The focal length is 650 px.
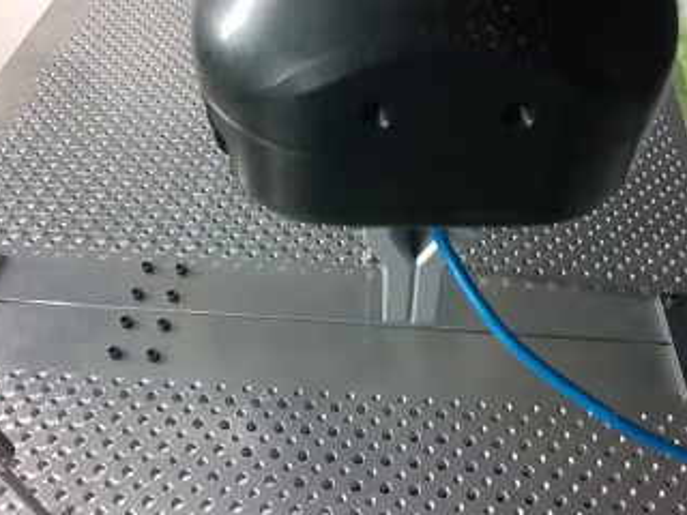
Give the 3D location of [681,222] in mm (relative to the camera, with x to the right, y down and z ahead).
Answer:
(324, -34, 619)

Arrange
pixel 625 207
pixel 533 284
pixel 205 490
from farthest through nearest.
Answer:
pixel 625 207 → pixel 533 284 → pixel 205 490

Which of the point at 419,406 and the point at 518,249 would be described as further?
the point at 518,249

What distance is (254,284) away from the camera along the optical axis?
57.1cm

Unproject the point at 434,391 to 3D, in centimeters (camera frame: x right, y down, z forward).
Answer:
(7.0, 10.3, 49.7)

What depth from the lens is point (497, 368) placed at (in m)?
0.512

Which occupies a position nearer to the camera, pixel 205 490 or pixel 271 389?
pixel 205 490

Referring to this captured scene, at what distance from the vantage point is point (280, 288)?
1.860ft

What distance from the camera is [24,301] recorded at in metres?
0.558

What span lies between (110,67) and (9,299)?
350mm

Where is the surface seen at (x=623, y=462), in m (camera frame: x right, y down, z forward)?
(0.201, 0.147, 0.459)

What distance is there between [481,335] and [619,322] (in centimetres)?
11.8

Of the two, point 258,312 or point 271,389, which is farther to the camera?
point 258,312

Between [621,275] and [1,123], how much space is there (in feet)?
2.141

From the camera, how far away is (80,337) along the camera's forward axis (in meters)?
0.533

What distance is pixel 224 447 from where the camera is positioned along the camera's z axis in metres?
0.469

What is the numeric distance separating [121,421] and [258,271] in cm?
17.0

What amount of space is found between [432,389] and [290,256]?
181 millimetres

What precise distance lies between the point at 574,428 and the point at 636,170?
12.49 inches

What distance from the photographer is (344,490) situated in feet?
1.466

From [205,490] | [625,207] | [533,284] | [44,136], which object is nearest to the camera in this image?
[205,490]

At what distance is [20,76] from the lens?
2.562 ft

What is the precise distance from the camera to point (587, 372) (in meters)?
0.509
